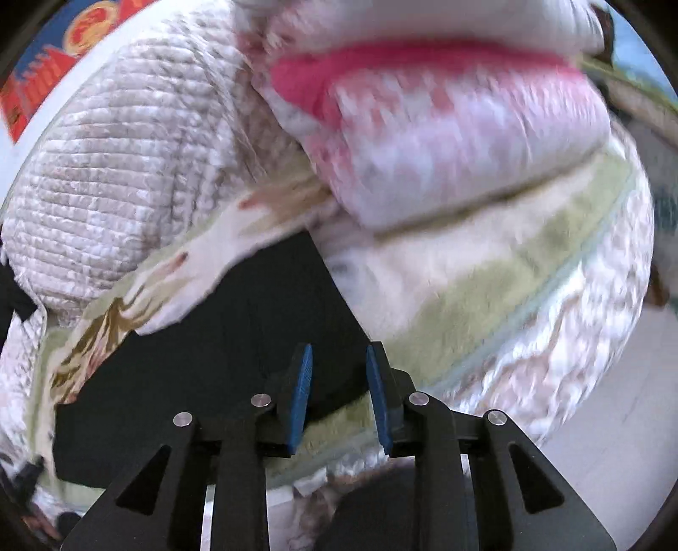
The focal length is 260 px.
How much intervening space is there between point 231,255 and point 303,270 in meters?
0.137

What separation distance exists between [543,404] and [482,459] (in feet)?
0.444

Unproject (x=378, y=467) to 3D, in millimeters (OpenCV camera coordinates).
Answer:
(27, 121, 140)

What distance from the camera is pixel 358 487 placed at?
137mm

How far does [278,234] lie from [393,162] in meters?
0.186

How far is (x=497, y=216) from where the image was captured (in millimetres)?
212

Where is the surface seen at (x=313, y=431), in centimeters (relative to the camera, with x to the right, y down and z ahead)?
(-1.7, 10.2, 16.0)

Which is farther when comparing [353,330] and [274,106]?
[274,106]

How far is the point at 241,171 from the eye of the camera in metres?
0.476

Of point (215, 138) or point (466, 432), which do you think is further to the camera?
point (215, 138)

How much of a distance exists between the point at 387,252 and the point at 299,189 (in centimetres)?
22.1

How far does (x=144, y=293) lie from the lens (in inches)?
13.94

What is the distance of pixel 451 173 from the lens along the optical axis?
173 millimetres

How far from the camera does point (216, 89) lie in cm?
35.0

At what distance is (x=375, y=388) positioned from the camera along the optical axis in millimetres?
91

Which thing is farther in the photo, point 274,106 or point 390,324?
point 274,106

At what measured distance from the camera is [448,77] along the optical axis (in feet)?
0.480
